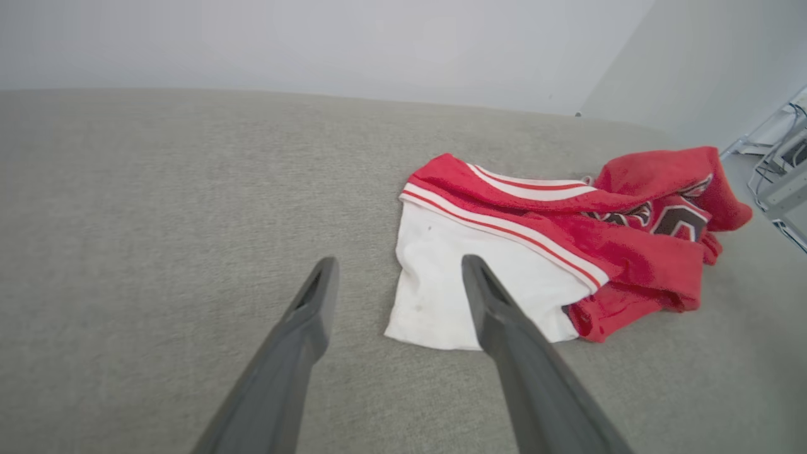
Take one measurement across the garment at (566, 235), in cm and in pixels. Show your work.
Actual size ≈ 12.8 cm
Edge pixels: (565, 180), (570, 339)
Size in pixels = √((570 - 565)² + (339 - 180)²) = 159 px
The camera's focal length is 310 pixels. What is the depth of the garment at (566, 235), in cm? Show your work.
Distance = focal length × actual size / size in pixels = 310 × 12.8 / 159 = 25.0 cm
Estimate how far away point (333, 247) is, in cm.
21.2
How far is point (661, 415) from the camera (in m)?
0.200
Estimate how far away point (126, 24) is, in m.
0.335
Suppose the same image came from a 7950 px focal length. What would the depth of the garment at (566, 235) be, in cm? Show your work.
Distance = focal length × actual size / size in pixels = 7950 × 12.8 / 159 = 640.0 cm
